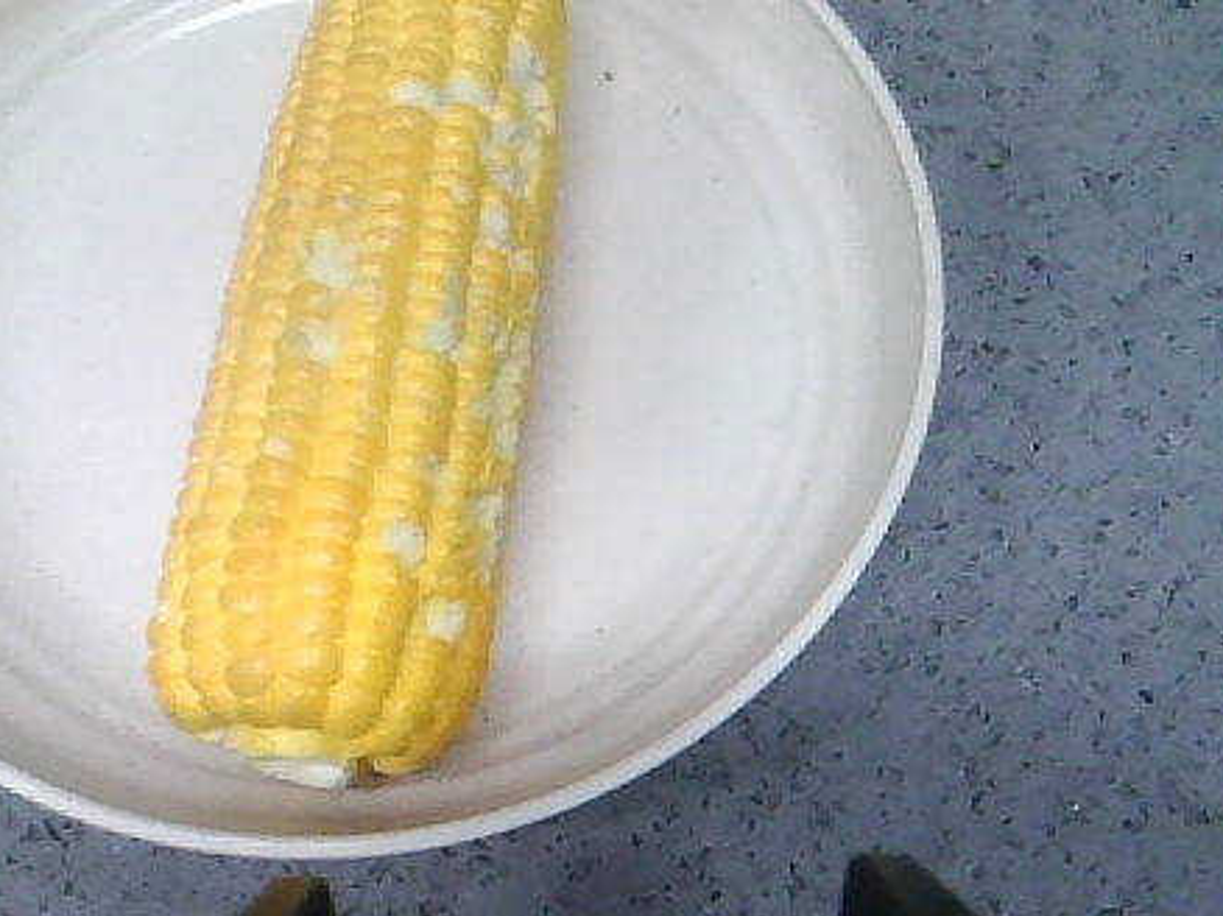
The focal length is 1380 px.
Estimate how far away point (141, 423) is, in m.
0.238
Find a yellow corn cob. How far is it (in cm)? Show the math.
Pixel: (328, 599)
Edges: (217, 360), (524, 404)
Span in pixels = √((524 − 217)² + (404 − 360)²) = 310 px
Actual span ≈ 4.4 cm
Depth = focal length × actual span / span in pixels = 1380 × 4.4 / 310 = 19.6 cm
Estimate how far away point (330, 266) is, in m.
0.195
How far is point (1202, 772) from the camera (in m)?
0.224
